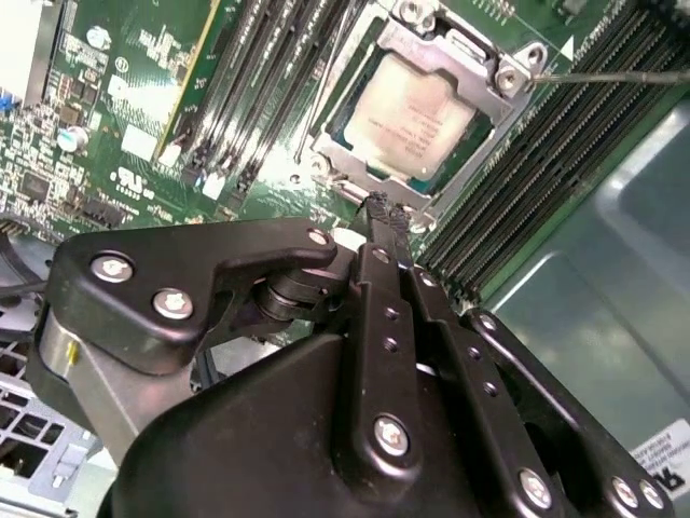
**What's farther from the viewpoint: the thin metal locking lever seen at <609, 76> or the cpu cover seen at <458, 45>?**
cpu cover

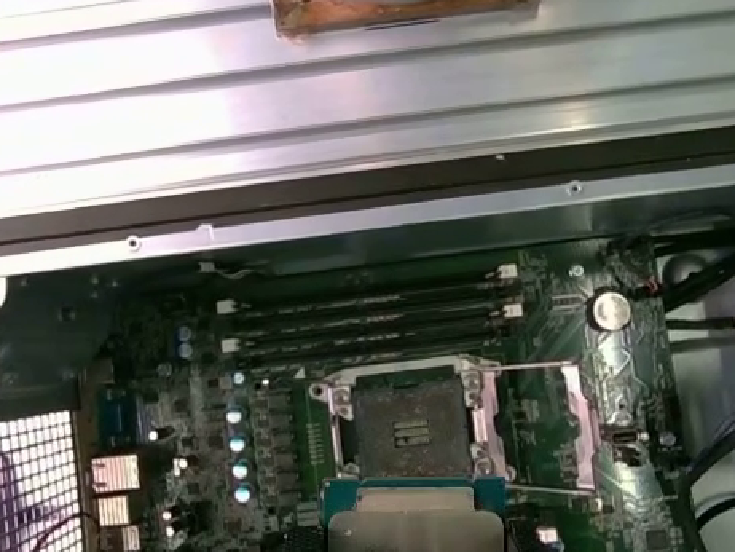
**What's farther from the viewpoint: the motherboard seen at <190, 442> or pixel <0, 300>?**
motherboard seen at <190, 442>

